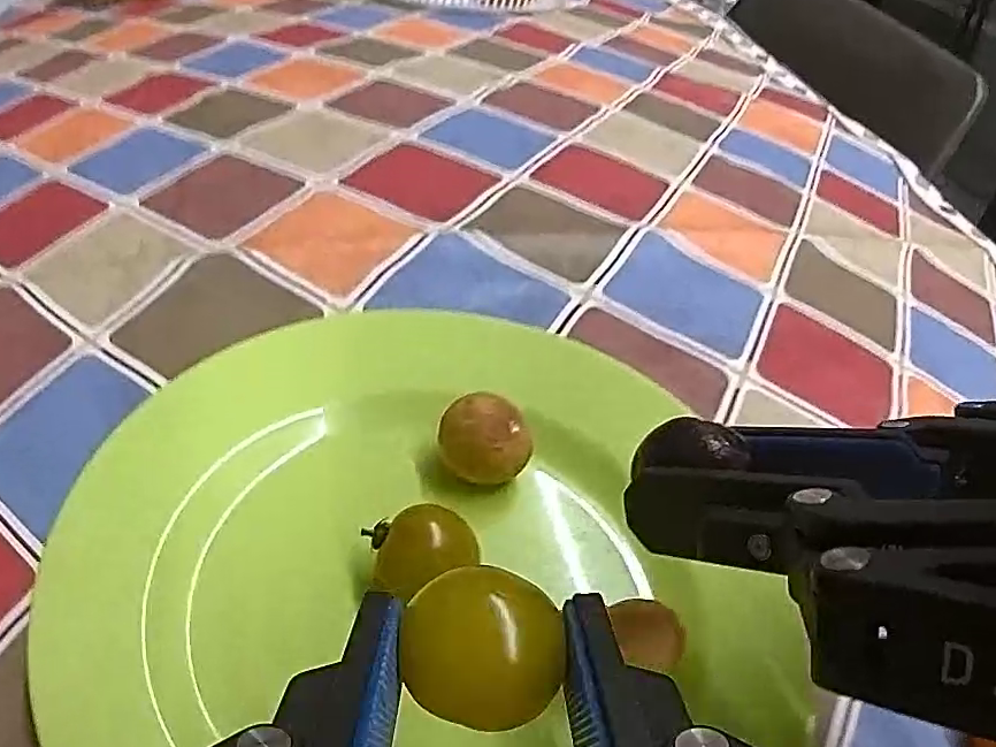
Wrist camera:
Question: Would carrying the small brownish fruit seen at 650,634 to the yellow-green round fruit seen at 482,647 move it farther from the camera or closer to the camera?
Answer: Closer

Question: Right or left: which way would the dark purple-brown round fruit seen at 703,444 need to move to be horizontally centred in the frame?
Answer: Left

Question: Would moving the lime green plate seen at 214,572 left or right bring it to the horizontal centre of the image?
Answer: Right

